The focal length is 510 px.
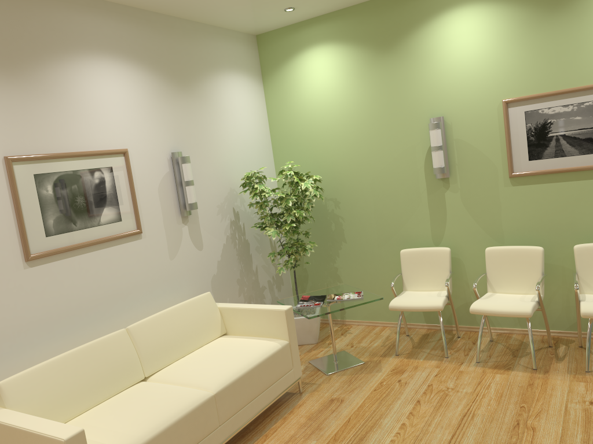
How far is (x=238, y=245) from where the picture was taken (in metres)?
5.30

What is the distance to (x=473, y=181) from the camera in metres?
4.82

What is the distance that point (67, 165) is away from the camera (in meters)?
3.69

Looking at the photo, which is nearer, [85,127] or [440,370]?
[85,127]

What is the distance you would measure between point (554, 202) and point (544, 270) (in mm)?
617

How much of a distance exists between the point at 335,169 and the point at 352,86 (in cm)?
88

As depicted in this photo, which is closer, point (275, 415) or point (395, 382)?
point (275, 415)

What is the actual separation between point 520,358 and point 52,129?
161 inches

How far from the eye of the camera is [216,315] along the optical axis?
4.38m

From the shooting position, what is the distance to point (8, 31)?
339 cm

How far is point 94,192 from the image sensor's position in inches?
152

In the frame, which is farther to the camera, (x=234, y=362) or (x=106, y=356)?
(x=234, y=362)

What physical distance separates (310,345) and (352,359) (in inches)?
25.9

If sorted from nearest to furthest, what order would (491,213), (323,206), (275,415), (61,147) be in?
(61,147) < (275,415) < (491,213) < (323,206)

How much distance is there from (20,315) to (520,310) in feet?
11.9

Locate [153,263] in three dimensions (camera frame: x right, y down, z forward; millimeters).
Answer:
(-1203, 349, 4326)

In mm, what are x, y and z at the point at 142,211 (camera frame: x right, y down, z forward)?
(-1275, -84, 4257)

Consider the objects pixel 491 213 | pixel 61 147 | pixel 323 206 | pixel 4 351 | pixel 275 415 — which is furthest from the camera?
pixel 323 206

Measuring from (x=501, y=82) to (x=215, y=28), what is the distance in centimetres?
281

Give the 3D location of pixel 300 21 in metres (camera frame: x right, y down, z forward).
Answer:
(0.04, -2.13, 5.44)

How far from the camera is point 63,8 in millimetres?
3736

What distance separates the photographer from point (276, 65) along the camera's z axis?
225 inches

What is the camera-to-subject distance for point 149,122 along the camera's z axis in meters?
4.37
